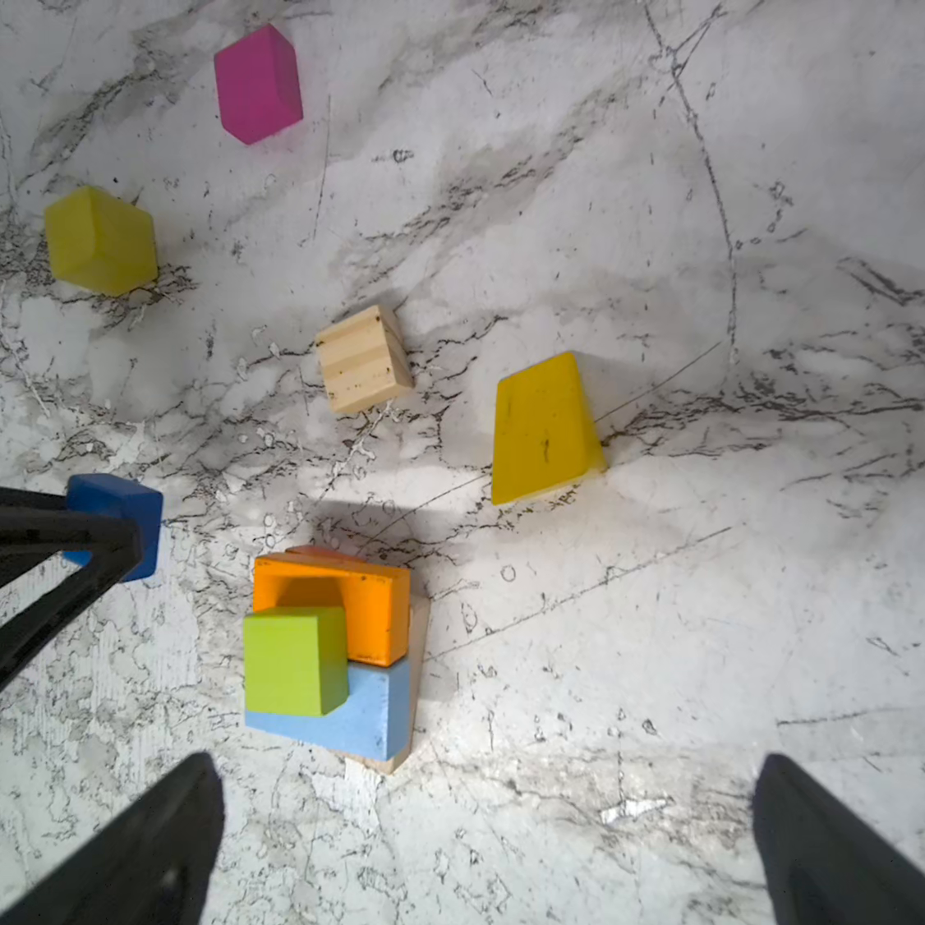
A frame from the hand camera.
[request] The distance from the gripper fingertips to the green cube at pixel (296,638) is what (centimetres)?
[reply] 10.2 cm.
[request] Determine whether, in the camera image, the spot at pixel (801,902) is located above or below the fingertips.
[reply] Below.
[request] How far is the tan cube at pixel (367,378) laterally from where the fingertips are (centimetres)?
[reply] Left: 4.3 cm.
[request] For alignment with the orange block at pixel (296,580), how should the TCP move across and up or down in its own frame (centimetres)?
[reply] Left: 6.7 cm / down: 3.2 cm.
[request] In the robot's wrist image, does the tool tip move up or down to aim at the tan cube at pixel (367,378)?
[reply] Up.
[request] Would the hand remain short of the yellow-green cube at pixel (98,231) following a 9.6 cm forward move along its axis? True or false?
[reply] True.
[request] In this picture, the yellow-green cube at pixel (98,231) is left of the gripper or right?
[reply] Left.
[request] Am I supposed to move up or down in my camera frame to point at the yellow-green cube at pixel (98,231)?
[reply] Up.
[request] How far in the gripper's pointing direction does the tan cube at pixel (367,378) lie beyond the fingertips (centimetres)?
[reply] 13.4 cm.
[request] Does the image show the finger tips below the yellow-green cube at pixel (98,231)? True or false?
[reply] True.
